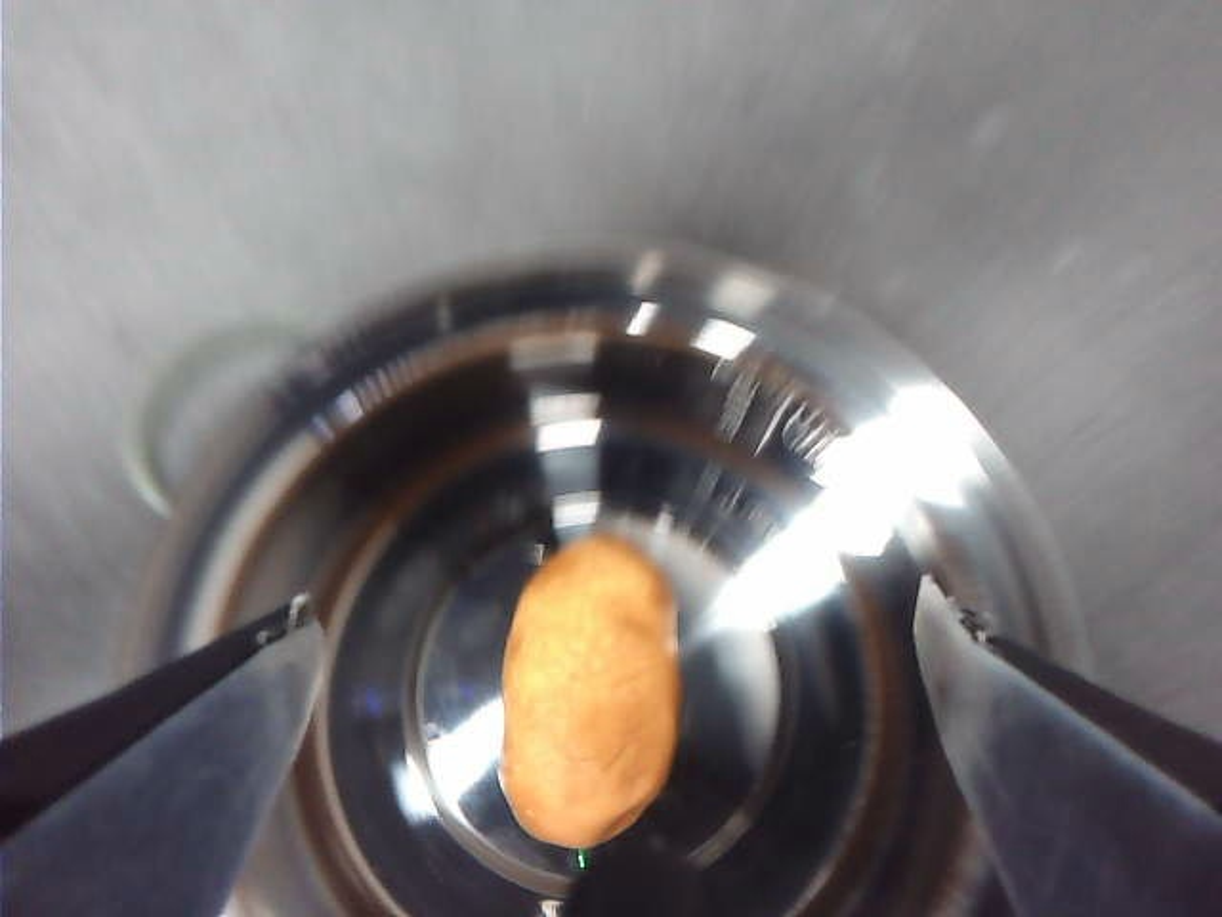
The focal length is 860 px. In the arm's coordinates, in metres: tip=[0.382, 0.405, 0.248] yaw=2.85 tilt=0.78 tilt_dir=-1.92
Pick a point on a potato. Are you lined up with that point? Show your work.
Potato: at (590, 715)
Spot straight below the gripper: (595, 709)
Gap right in the image ≈ -0.001 m
Gap up in the image ≈ -0.001 m
Image right, in the arm's axes = (cos(yaw), sin(yaw)) = (cos(2.85), sin(2.85)) = (-0.958, 0.287)
Image up, in the arm's axes = (-sin(yaw), cos(yaw)) = (-0.287, -0.958)
Move = gap right × image right + gap up × image up = -0.001 × (-0.958, 0.287) + (-0.001) × (-0.287, -0.958) = (0.001, 0.001) m
Goal = tip + move = (0.382, 0.405) + (0.001, 0.001) = (0.383, 0.406) m
Length of the move = √(0.001² + 0.001²) = 0.001 m
Lined up (within 0.02 m)? 0.001 < 0.02, so yes
